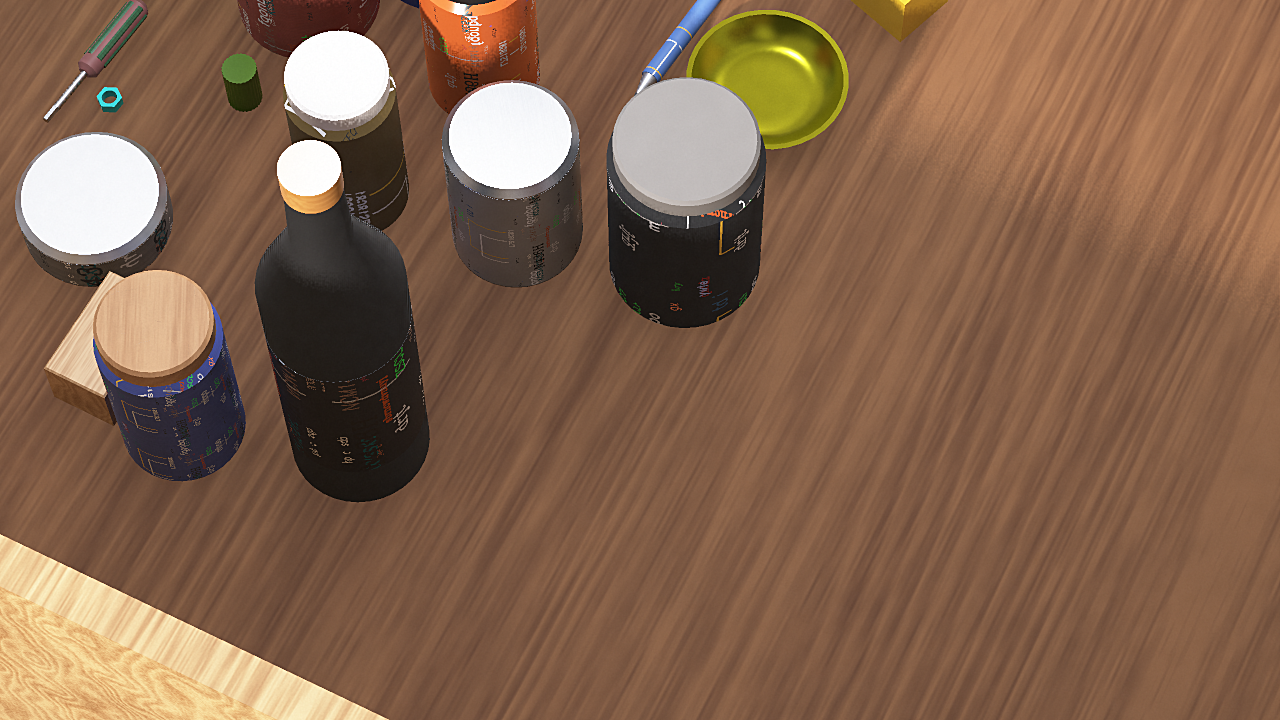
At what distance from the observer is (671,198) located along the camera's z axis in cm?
169.9

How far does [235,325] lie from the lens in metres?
1.827

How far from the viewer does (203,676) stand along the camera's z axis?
1.327m

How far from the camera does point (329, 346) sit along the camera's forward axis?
5.283 ft

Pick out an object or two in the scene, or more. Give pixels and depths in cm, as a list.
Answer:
- nut [110, 93]: 189.0 cm
- jar [351, 119]: 173.4 cm

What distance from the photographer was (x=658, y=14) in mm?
1916

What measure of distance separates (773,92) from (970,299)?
0.563ft

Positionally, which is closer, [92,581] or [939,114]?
[92,581]

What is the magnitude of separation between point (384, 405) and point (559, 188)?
161 mm

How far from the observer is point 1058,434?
179.5 centimetres

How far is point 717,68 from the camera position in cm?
189.3

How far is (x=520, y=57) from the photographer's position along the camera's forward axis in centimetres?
183.0

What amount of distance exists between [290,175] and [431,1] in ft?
0.919

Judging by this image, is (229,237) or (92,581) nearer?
(92,581)

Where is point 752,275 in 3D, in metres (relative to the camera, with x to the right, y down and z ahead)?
(0.062, -0.047, 1.810)

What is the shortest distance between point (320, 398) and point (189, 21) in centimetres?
34.9

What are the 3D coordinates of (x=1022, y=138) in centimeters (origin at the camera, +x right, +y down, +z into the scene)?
(22.0, -12.8, 187.8)

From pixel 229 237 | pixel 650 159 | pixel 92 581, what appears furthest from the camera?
pixel 229 237
